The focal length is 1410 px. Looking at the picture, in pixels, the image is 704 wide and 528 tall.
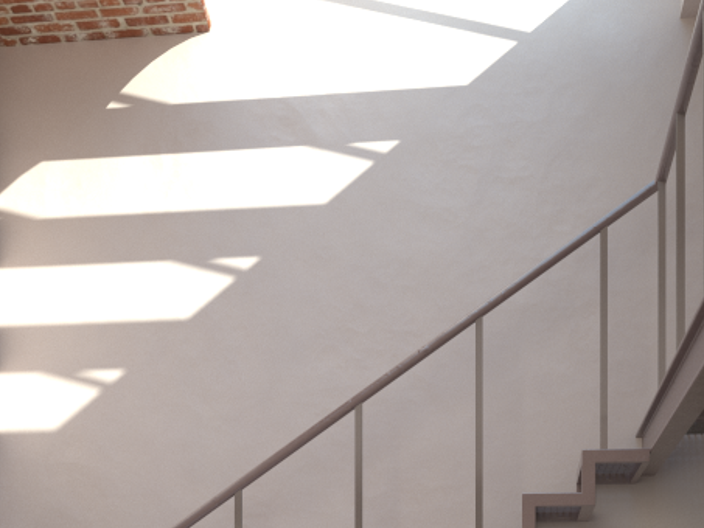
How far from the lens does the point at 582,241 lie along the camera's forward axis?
20.7 feet

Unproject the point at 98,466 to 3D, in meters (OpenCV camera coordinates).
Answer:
(-1.32, 1.03, 7.30)

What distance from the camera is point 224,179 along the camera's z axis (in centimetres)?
759

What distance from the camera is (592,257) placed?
7232 millimetres

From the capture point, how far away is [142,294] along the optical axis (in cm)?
750

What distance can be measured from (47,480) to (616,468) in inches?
115

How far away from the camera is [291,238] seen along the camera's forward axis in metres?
7.47

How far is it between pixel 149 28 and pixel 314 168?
1.14 m

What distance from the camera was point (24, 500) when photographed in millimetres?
7307

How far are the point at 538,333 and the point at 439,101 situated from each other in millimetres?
1278

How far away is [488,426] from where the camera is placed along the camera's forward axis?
709 cm

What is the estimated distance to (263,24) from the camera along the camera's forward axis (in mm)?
7764

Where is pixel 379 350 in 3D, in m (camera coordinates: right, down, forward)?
(0.14, 0.43, 7.26)

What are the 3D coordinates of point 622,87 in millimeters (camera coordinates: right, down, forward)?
(1322, -820, 7425)

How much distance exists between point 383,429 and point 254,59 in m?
2.03

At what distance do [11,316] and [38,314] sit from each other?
0.48ft

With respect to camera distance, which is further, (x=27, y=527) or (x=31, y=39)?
(x=31, y=39)

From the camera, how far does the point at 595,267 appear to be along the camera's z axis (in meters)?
7.22

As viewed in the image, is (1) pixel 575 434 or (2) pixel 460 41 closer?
(1) pixel 575 434

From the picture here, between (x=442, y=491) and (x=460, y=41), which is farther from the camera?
(x=460, y=41)

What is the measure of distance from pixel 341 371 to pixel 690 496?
1.84 metres
